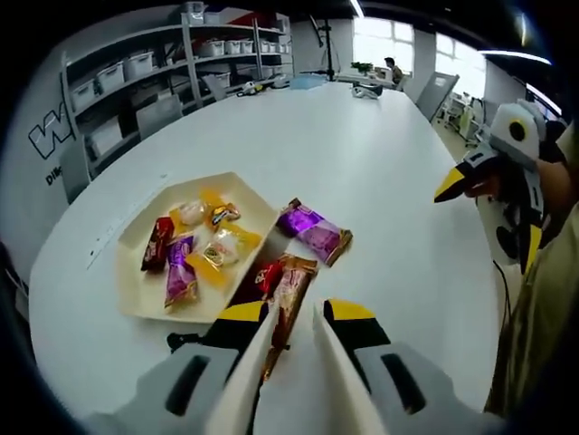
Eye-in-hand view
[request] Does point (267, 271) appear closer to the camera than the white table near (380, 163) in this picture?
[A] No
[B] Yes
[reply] B
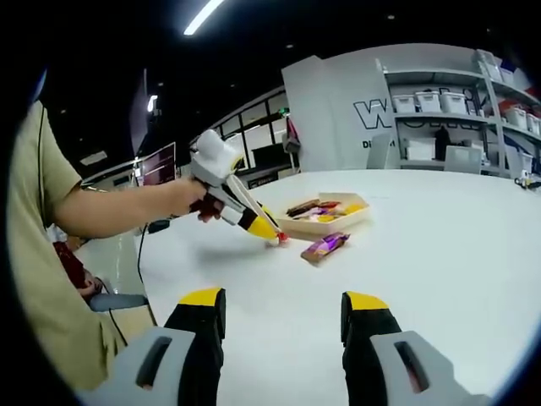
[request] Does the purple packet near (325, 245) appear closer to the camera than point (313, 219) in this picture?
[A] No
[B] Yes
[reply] B
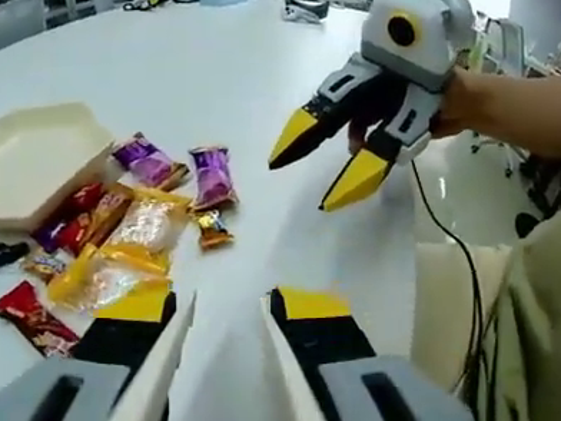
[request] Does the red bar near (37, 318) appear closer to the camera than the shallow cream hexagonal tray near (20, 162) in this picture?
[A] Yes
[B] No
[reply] A
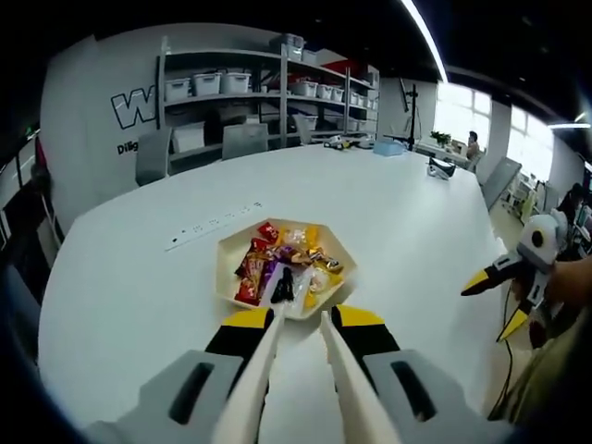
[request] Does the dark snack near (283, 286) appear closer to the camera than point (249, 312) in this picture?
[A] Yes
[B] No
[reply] B
